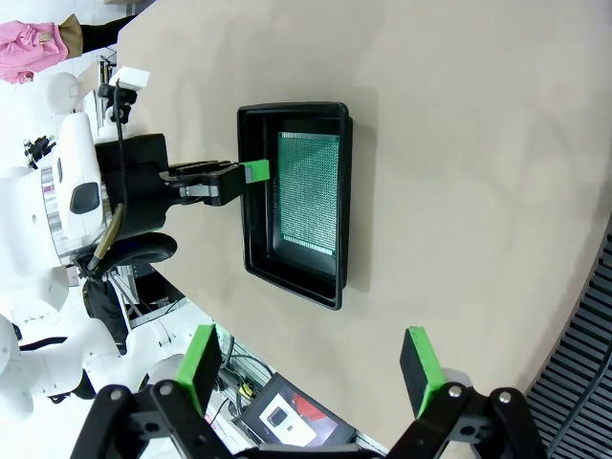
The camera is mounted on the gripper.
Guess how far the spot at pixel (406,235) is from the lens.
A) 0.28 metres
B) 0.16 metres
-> A)
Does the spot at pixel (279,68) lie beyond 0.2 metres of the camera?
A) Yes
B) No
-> A)
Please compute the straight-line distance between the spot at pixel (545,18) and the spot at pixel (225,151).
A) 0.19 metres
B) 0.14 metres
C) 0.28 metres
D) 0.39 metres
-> D)
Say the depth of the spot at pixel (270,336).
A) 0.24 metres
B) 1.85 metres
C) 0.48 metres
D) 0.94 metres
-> C)
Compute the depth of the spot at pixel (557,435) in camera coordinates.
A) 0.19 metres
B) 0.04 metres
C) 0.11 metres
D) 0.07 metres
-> A)
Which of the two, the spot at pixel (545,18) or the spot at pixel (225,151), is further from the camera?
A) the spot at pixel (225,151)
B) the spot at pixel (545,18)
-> A)
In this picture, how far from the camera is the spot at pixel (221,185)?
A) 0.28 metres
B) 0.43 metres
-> A)
